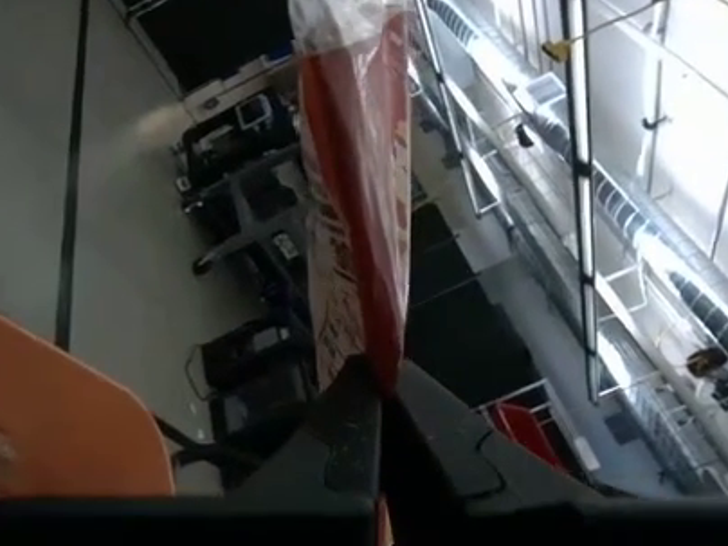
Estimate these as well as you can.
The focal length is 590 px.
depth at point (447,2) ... 491.4 cm
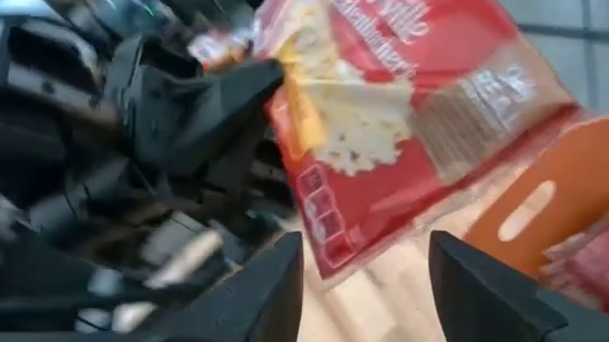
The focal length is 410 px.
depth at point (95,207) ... 24.3 cm
